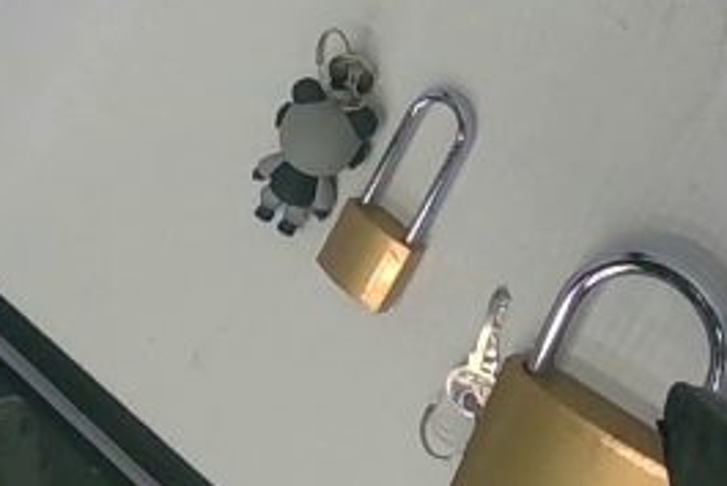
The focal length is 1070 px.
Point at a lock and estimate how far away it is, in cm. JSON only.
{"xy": [368, 256], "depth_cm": 34.4}
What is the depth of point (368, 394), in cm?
36.6
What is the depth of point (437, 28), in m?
0.327
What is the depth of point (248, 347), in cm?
39.9
